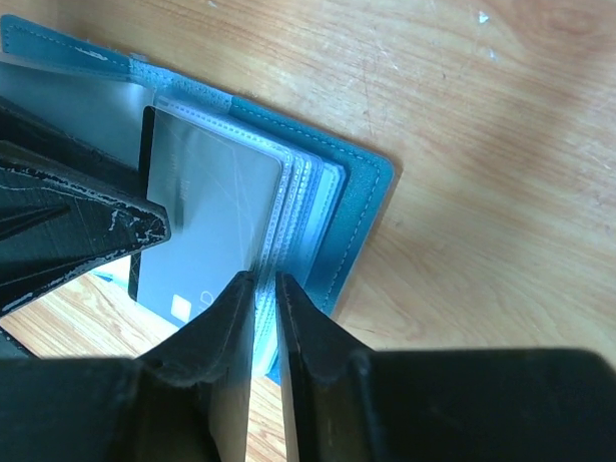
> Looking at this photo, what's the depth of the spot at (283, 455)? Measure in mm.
197 mm
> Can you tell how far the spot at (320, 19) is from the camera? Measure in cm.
12.5 cm
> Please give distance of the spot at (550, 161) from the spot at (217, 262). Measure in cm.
10.8 cm
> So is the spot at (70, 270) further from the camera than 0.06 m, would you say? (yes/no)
yes
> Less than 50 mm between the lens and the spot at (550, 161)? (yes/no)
no
